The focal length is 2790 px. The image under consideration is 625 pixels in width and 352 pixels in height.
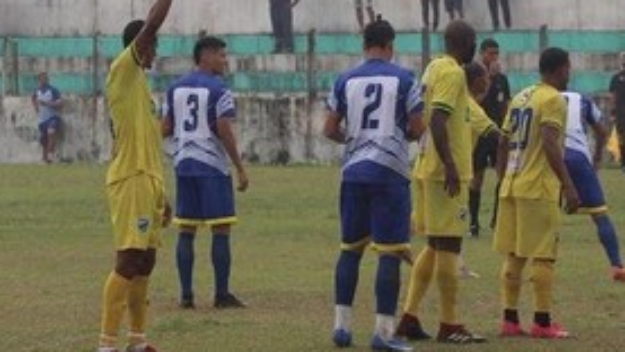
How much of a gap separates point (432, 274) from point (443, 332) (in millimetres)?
440

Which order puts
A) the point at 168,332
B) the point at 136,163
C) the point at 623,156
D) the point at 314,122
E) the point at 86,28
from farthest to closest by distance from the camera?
the point at 86,28 > the point at 314,122 > the point at 623,156 > the point at 168,332 > the point at 136,163

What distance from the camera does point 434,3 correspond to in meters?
53.7

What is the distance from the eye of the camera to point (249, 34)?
56250 mm

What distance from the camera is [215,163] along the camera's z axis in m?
21.8

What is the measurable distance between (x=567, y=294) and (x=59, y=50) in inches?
1403

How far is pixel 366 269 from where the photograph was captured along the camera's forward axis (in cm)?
2567

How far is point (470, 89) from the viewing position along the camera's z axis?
19.9m

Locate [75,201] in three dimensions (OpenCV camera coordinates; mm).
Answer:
(-3221, 351, 38133)

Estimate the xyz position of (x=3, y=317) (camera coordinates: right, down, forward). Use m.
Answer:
(-2.35, 1.07, 21.36)

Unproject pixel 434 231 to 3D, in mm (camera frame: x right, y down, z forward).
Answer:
(803, 365, 18370)

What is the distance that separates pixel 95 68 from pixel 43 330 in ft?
118

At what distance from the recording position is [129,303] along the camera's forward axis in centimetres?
1726

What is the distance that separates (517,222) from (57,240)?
12.7m

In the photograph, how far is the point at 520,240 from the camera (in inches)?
752

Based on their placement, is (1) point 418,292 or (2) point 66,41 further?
(2) point 66,41

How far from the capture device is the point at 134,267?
666 inches

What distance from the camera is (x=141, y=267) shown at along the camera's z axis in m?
16.9

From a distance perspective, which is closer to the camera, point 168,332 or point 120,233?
point 120,233

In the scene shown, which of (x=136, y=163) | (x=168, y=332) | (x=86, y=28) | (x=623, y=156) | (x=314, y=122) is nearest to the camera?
(x=136, y=163)

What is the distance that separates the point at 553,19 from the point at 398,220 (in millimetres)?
36131

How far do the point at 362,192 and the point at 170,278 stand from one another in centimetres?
740

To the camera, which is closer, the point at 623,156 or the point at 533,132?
the point at 533,132
